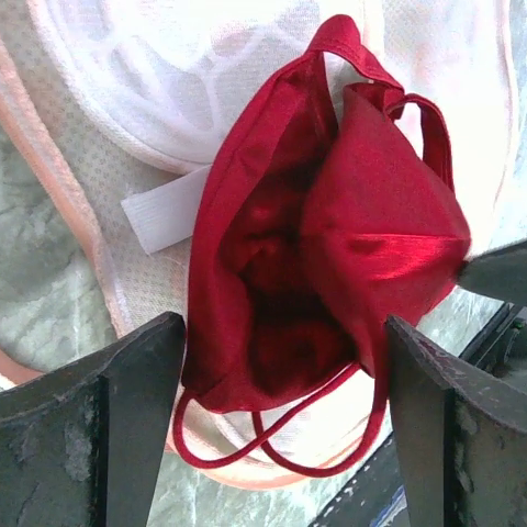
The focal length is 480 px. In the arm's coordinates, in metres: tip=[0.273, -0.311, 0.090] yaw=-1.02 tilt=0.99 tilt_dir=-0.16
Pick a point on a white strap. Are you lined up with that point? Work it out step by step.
White strap: pixel (160, 211)
Going straight down, the gripper lands at: (257, 314)
Gap right in the picture ≈ -0.004 m
Gap up in the picture ≈ 0.030 m
Picture right, in the arm's axes = (cos(yaw), sin(yaw)) = (cos(-1.02), sin(-1.02)) = (0.523, -0.852)
Picture up, in the arm's axes = (-sin(yaw), cos(yaw)) = (0.852, 0.523)
Move = gap right · picture right + gap up · picture up = -0.004 · (0.523, -0.852) + 0.030 · (0.852, 0.523) = (0.023, 0.019) m
Target = tip + move = (0.273, -0.311) + (0.023, 0.019) = (0.296, -0.292) m
Length of the move = √(0.023² + 0.019²) = 0.030 m
Lined up (within 0.02 m)? 0.030 ≥ 0.02, so no
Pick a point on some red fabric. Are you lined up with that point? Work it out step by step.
Red fabric: pixel (332, 238)
Going straight down, the gripper lands at: (257, 314)
Gap right in the picture ≈ 0.013 m
Gap up in the picture ≈ 0.026 m
Picture right, in the arm's axes = (cos(yaw), sin(yaw)) = (cos(-1.02), sin(-1.02)) = (0.523, -0.852)
Picture up, in the arm's axes = (-sin(yaw), cos(yaw)) = (0.852, 0.523)
Move = gap right · picture right + gap up · picture up = 0.013 · (0.523, -0.852) + 0.026 · (0.852, 0.523) = (0.029, 0.003) m
Target = tip + move = (0.273, -0.311) + (0.029, 0.003) = (0.302, -0.308) m
Length of the move = √(0.029² + 0.003²) = 0.029 m
Lined up (within 0.02 m)? 0.029 ≥ 0.02, so no
